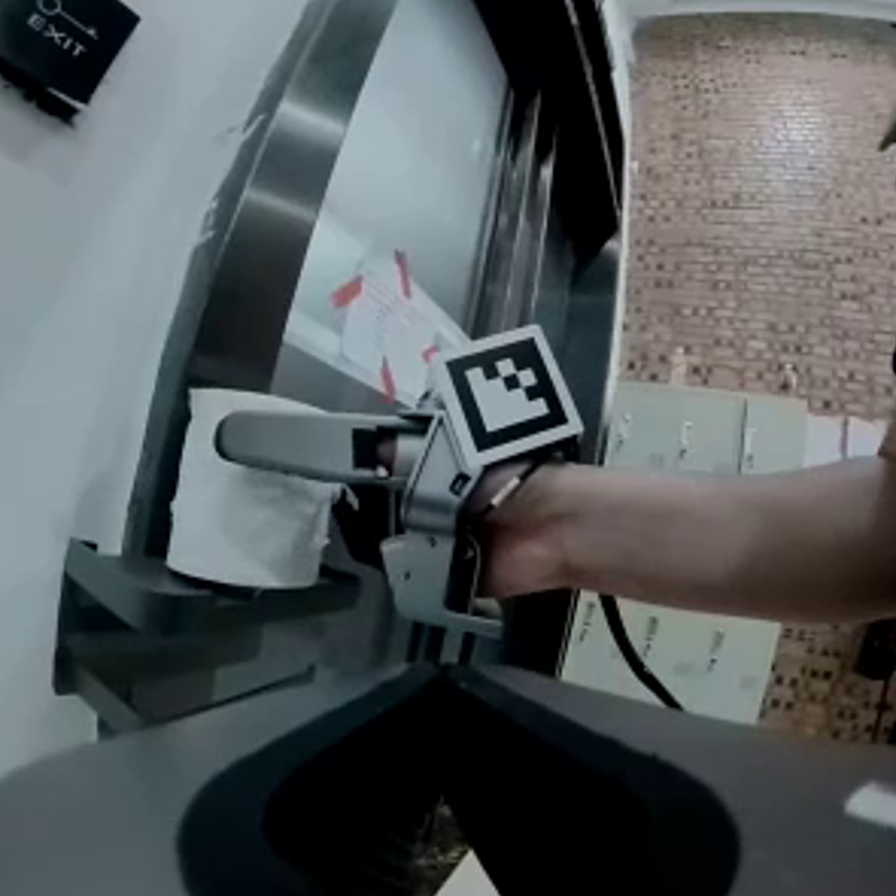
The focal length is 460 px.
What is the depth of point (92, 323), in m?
0.25
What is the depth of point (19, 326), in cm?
20.8
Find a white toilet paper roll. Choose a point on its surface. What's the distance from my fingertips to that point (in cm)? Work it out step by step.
Where the fingertips would meet: pixel (470, 657), depth: about 11.0 cm
White toilet paper roll: pixel (244, 526), depth: about 23.1 cm
Ahead = object depth - fingertip depth = 23.1 - 11.0 = 12.1 cm
Right of the fingertips: about -11.2 cm
Down from the fingertips: about -1.1 cm
Straight-line distance = sqrt(ahead^2 + right^2 + down^2) = sqrt(12.1^2 + (-11.2)^2 + (-1.1)^2) = 16.5 cm
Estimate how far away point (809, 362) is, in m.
2.08
